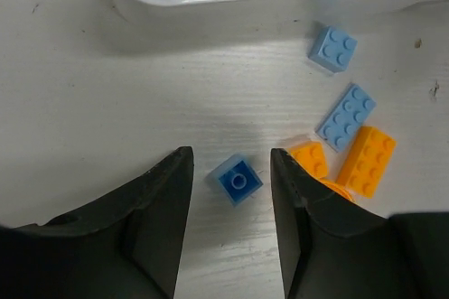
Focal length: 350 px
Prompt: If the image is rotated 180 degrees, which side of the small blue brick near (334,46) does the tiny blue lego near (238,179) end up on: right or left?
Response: right

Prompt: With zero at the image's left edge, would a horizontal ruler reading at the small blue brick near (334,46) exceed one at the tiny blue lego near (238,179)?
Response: yes

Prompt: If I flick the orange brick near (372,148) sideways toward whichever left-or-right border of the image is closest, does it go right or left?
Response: right

